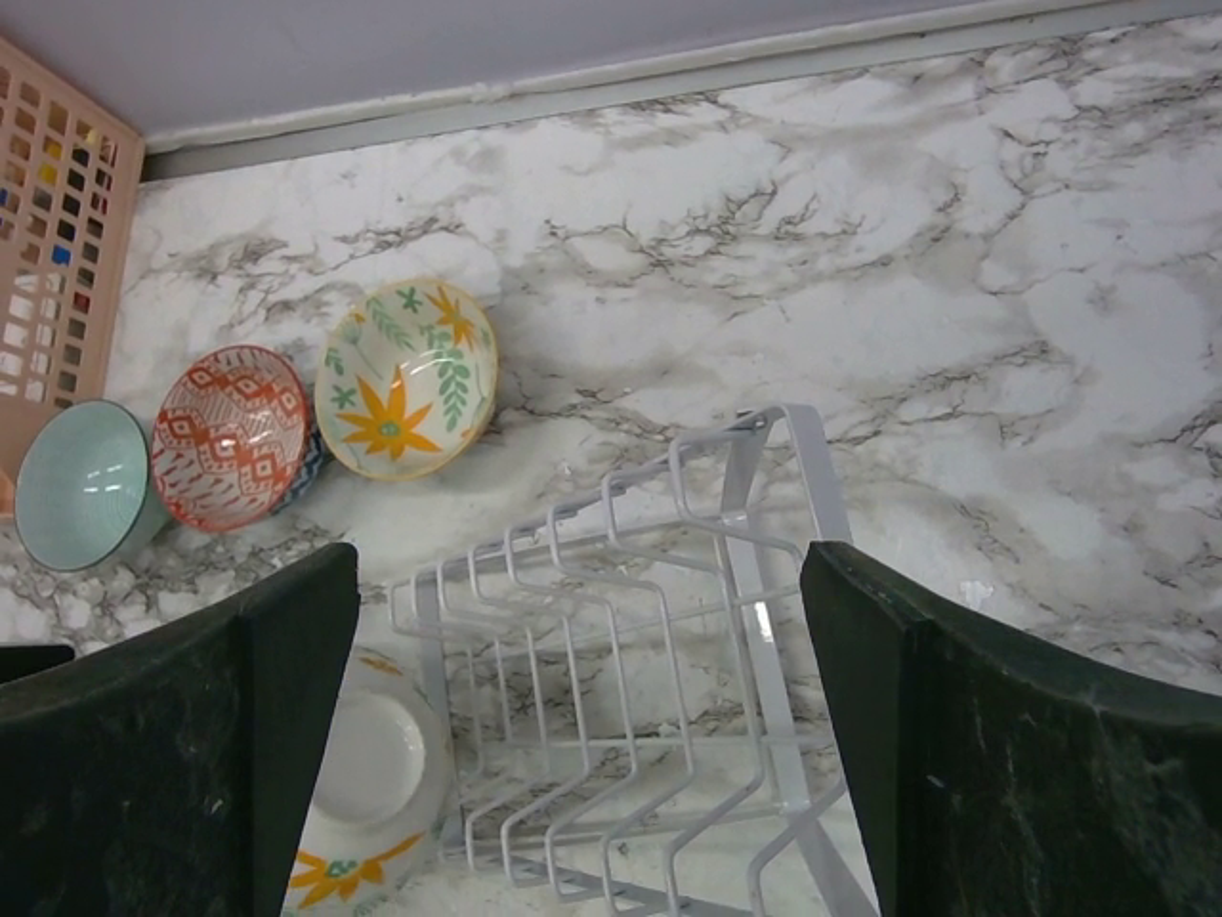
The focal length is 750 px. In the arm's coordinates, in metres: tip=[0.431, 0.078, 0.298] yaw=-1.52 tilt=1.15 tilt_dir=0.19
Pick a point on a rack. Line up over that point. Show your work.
Rack: at (617, 658)
Going straight down, the gripper lands at: (742, 616)
Error right in the image ≈ -0.070 m
Error up in the image ≈ -0.021 m
Image right, in the arm's axes = (cos(yaw), sin(yaw)) = (cos(-1.52), sin(-1.52)) = (0.051, -0.999)
Image up, in the arm's axes = (-sin(yaw), cos(yaw)) = (0.999, 0.051)
Move = error right × image right + error up × image up = -0.070 × (0.051, -0.999) + (-0.021) × (0.999, 0.051) = (-0.025, 0.069) m
New position = tip + move = (0.431, 0.078) + (-0.025, 0.069) = (0.406, 0.147) m
Length of the move = √((-0.025)² + 0.069²) = 0.073 m
Lined up before moving (within 0.02 m)? 0.073 ≥ 0.02, so no
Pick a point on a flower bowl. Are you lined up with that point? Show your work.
Flower bowl: at (405, 390)
Going straight down, the gripper lands at: (742, 616)
Error right in the image ≈ -0.207 m
Error up in the image ≈ 0.146 m
Image right, in the arm's axes = (cos(yaw), sin(yaw)) = (cos(-1.52), sin(-1.52)) = (0.051, -0.999)
Image up, in the arm's axes = (-sin(yaw), cos(yaw)) = (0.999, 0.051)
Move = error right × image right + error up × image up = -0.207 × (0.051, -0.999) + 0.146 × (0.999, 0.051) = (0.135, 0.214) m
New position = tip + move = (0.431, 0.078) + (0.135, 0.214) = (0.566, 0.292) m
Length of the move = √(0.135² + 0.214²) = 0.253 m
Lined up (within 0.02 m)? 0.253 ≥ 0.02, so no
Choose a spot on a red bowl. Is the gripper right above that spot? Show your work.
Red bowl: at (231, 428)
Going straight down, the gripper lands at: (742, 616)
Error right in the image ≈ -0.334 m
Error up in the image ≈ 0.129 m
Image right, in the arm's axes = (cos(yaw), sin(yaw)) = (cos(-1.52), sin(-1.52)) = (0.051, -0.999)
Image up, in the arm's axes = (-sin(yaw), cos(yaw)) = (0.999, 0.051)
Move = error right × image right + error up × image up = -0.334 × (0.051, -0.999) + 0.129 × (0.999, 0.051) = (0.112, 0.340) m
New position = tip + move = (0.431, 0.078) + (0.112, 0.340) = (0.543, 0.418) m
Length of the move = √(0.112² + 0.340²) = 0.358 m
Lined up (within 0.02 m)? 0.358 ≥ 0.02, so no
